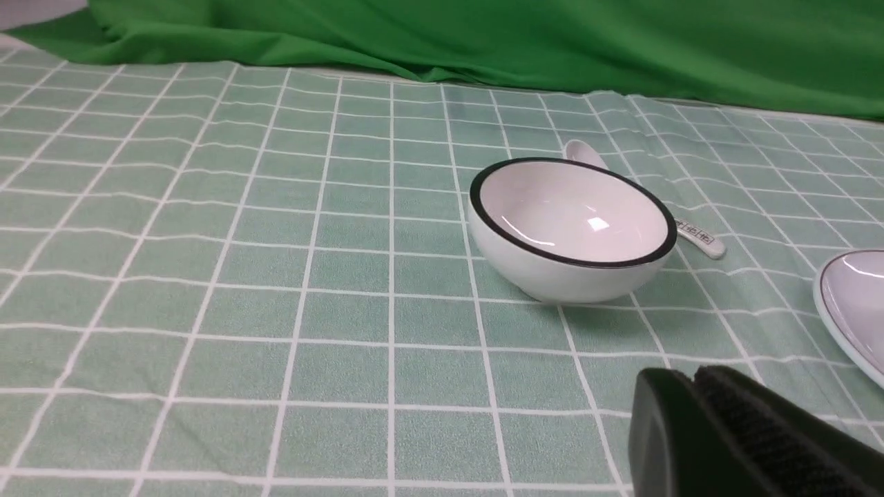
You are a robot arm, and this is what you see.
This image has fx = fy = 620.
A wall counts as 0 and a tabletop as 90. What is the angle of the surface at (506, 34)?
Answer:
3 degrees
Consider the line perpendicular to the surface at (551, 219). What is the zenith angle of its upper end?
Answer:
36 degrees
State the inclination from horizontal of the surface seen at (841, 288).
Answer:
18 degrees
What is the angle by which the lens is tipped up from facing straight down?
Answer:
54 degrees
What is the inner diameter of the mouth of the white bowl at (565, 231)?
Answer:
0.104m
